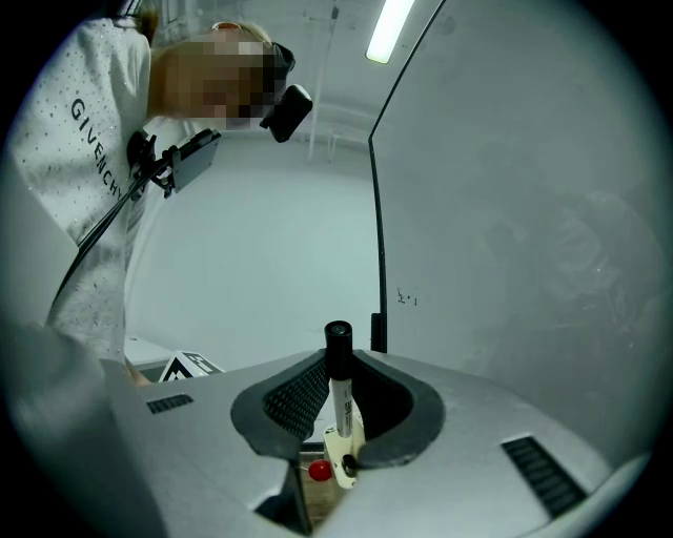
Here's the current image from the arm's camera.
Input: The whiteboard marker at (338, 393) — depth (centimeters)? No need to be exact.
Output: 10
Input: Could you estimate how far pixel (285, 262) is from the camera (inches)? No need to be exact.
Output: 56
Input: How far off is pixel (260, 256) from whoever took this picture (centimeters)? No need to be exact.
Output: 138
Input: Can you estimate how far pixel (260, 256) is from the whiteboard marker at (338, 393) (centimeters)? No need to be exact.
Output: 147
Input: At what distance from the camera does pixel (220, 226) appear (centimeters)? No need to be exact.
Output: 137
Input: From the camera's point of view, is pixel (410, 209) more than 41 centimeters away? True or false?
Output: false
